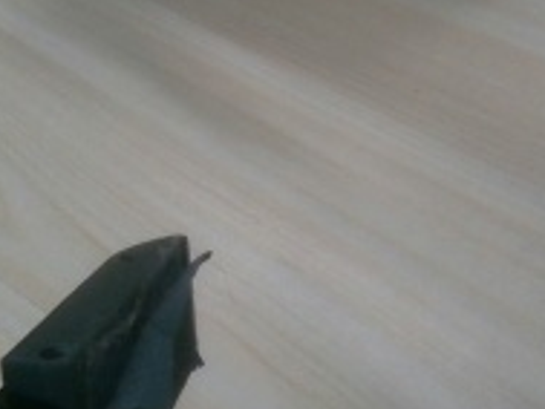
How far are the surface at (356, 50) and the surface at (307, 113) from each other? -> 29 mm
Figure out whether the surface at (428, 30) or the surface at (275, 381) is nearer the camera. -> the surface at (275, 381)
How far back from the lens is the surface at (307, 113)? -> 180 mm
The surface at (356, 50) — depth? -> 191 mm
